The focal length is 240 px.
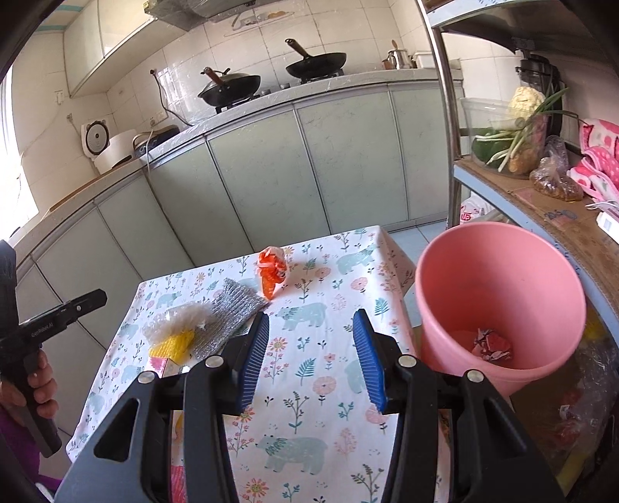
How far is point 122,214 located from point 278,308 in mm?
891

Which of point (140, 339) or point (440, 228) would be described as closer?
point (140, 339)

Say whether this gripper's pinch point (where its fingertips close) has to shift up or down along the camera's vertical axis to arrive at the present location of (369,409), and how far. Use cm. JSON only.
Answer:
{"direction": "down", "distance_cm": 9.8}

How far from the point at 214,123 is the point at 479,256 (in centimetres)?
98.3

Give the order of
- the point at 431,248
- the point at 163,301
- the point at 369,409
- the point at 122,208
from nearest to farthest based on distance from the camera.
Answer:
the point at 369,409
the point at 431,248
the point at 163,301
the point at 122,208

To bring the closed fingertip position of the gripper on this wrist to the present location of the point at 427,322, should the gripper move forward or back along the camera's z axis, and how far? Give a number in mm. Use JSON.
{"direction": "forward", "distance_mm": 62}

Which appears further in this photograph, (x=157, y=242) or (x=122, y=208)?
(x=157, y=242)

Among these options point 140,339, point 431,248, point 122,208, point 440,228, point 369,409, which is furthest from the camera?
point 440,228

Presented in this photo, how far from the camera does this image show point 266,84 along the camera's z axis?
3.807ft

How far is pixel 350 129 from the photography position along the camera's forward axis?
33.62 inches

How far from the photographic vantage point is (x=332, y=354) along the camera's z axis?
0.762 feet

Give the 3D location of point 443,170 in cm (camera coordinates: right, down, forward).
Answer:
(62.0, -39.9, 93.8)

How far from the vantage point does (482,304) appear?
309mm

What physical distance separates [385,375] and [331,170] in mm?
975

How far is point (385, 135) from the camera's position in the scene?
863mm

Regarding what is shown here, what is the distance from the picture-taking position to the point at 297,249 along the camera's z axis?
0.38 meters

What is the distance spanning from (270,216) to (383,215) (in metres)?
0.53

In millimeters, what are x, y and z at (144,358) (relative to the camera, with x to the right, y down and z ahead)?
(-261, 162, 282)

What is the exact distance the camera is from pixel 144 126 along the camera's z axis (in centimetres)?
121.9

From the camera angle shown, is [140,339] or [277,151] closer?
[140,339]

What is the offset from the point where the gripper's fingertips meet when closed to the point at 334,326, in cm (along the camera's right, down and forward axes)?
(2.6, 4.4, 13.2)

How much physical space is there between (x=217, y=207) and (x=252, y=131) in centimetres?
39.3

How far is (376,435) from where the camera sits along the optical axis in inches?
5.91

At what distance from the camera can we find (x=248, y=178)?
3.188ft

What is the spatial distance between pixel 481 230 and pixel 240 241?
106.5 cm

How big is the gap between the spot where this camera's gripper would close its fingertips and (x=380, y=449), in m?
0.13

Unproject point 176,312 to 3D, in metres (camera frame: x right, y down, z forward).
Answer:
(-0.177, 0.075, 0.274)
